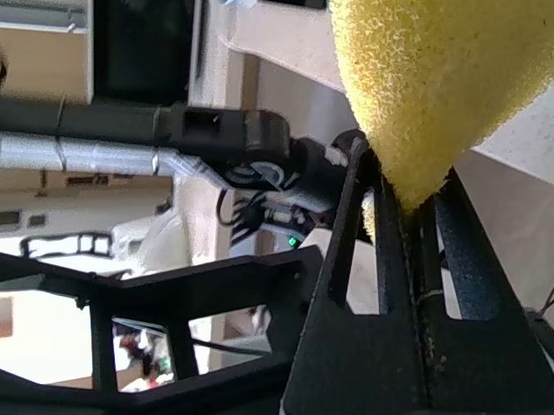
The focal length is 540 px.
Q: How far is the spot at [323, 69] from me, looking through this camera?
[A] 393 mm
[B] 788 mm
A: B
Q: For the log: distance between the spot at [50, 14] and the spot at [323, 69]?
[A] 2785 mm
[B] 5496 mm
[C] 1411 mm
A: C
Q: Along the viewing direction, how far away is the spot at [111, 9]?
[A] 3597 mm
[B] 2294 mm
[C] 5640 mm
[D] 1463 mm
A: D
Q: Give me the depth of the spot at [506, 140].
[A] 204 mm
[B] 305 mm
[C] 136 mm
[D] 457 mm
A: D
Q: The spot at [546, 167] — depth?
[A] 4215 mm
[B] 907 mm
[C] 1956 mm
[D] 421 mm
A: D
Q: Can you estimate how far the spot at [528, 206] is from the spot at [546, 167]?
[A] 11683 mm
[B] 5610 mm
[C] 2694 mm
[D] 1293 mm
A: D
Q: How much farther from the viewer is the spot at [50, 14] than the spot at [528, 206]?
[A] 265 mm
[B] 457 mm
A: A
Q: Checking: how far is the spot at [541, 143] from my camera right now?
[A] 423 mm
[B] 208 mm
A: A
